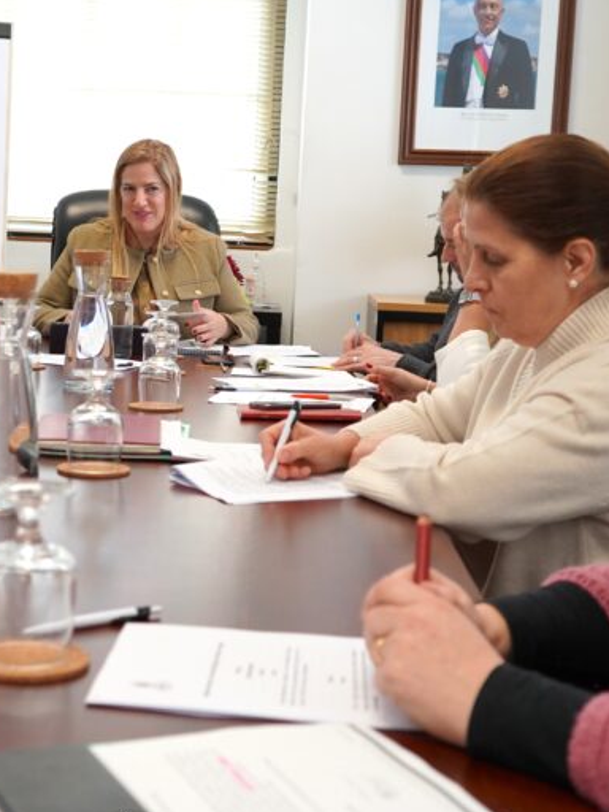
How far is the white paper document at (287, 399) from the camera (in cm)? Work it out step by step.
Endpoints: (209, 396), (373, 404)
True size ≈ 32.2 cm
Size in pixels = sqrt((373 - 209)^2 + (404 - 396)^2) = 164 px
Focal length ≈ 1260 px
Distance = focal length * true size / size in pixels = 1260 * 32.2 / 164 = 247.4 cm
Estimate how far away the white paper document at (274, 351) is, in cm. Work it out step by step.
Endpoints: (229, 351), (319, 353)
True size ≈ 25.6 cm
Size in pixels = sqrt((319 - 229)^2 + (353 - 351)^2) = 90 px
Distance = focal length * true size / size in pixels = 1260 * 25.6 / 90 = 358.4 cm
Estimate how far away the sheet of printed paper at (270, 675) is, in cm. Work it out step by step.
Endpoints: (86, 704), (415, 729)
True size ≈ 24.4 cm
Size in pixels = sqrt((415 - 86)^2 + (729 - 704)^2) = 330 px
Distance = focal length * true size / size in pixels = 1260 * 24.4 / 330 = 93.2 cm
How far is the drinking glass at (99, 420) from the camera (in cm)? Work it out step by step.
Endpoints: (96, 368), (95, 461)
True size ≈ 13.5 cm
Size in pixels = sqrt((96 - 95)^2 + (461 - 368)^2) = 93 px
Distance = focal length * true size / size in pixels = 1260 * 13.5 / 93 = 182.9 cm
